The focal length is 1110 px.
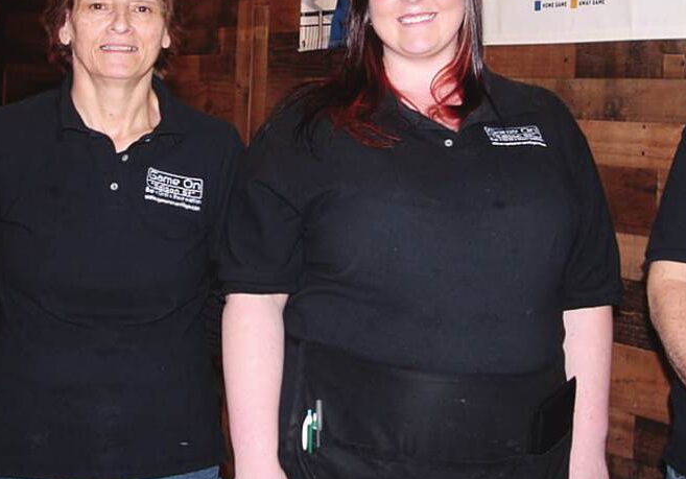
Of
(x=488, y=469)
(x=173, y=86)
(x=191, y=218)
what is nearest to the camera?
(x=488, y=469)

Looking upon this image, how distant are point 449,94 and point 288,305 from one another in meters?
0.44

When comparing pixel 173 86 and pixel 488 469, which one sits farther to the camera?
pixel 173 86

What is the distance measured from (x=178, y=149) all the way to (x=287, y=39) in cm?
168

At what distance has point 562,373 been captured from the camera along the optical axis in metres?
1.81

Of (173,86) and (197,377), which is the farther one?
(173,86)

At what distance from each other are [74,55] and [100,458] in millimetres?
739

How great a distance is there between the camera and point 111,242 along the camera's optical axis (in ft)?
6.31

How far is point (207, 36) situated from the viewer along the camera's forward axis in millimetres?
4067

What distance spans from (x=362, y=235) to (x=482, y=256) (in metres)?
0.19

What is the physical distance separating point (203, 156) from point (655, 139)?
43.8 inches

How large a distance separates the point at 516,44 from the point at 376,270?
4.34ft

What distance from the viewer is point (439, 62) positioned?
6.07 ft

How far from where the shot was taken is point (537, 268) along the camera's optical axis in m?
1.75

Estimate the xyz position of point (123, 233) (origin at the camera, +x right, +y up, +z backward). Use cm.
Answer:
(-38, 1, -193)

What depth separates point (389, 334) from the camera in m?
1.71

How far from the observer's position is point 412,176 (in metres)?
1.73

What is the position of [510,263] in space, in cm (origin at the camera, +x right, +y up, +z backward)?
(26, -4, -173)

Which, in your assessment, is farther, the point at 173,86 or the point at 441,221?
the point at 173,86

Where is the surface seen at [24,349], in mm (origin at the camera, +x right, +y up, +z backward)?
(-553, -189, -1938)

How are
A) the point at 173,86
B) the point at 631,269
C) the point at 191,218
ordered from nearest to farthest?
the point at 191,218 < the point at 631,269 < the point at 173,86

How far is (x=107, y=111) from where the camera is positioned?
6.63ft

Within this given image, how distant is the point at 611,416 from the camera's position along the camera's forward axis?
272 centimetres
